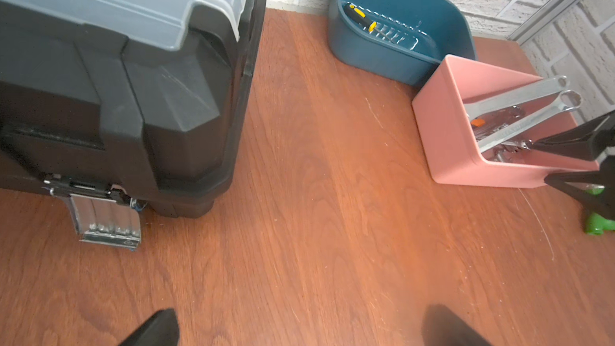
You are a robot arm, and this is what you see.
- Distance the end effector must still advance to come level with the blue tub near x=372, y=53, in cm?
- Approx. 34.8cm.
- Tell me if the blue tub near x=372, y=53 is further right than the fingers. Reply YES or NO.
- YES
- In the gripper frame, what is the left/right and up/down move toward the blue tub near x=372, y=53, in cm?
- Right 9.9cm; up 4.5cm.
